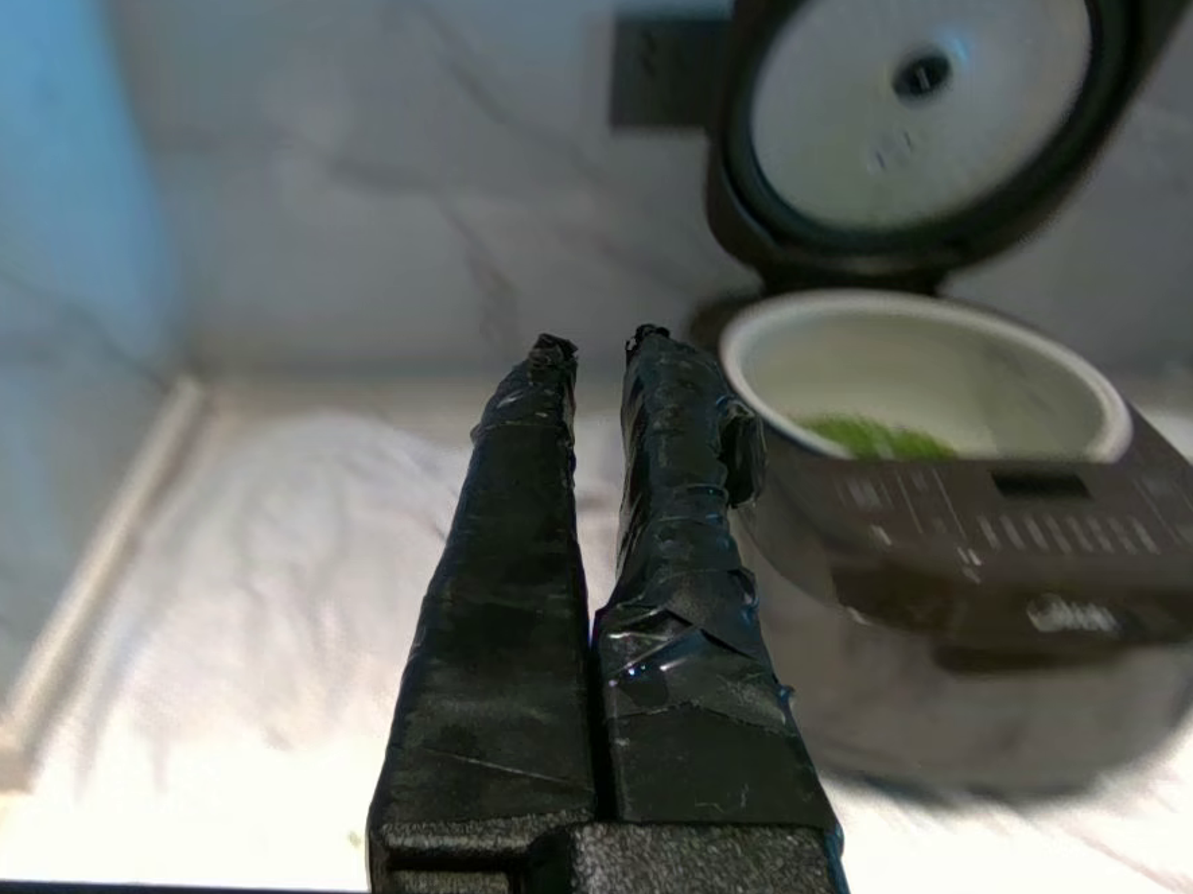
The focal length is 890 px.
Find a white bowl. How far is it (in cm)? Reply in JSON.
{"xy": [901, 360], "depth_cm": 65.7}
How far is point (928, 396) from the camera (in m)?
0.655
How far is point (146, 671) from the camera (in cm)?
58.6
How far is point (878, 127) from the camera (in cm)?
58.2
